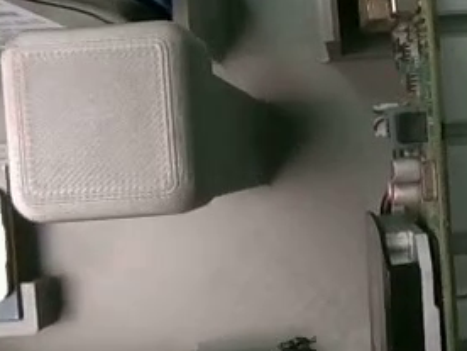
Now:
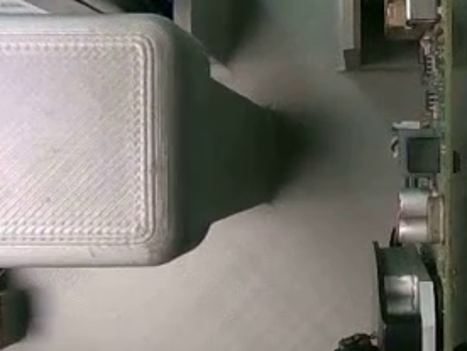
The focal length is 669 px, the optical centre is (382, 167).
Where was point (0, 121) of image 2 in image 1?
[55, 110]
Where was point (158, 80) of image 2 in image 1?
[173, 72]
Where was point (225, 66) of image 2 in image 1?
[222, 65]
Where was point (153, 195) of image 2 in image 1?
[174, 160]
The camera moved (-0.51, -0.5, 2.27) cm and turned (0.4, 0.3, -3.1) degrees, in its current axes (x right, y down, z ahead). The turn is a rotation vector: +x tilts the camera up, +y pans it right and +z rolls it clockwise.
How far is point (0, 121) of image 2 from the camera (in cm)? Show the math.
Same point in image 1: (55, 110)
Lens distortion: small
With the camera's turn undone = (55, 110) rotated by (-0.4, -0.3, 3.1) degrees = (54, 97)
Disparity in x = 54 - 0 = 54 px
Pixels from centre = 54 - 382 = -328 px
Depth = (focal length × move right - pixels from centre × move ahead) / disparity = (669 × (-0.51) - (-328) × 2.27) / 54 = (-341.19 - (-744.56)) / 54 = 403.37 / 54 = 7.5 cm
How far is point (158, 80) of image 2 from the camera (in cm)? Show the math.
Same point in image 1: (173, 72)
Lens distortion: small
With the camera's turn undone = (173, 72) rotated by (-0.4, -0.3, 3.1) degrees = (175, 65)
Disparity in x = 175 - 158 = 17 px
Pixels from centre = 175 - 382 = -207 px
Depth = (focal length × move right - pixels from centre × move ahead) / disparity = (669 × (-0.51) - (-207) × 2.27) / 17 = (-341.19 - (-469.89)) / 17 = 128.7 / 17 = 7.6 cm
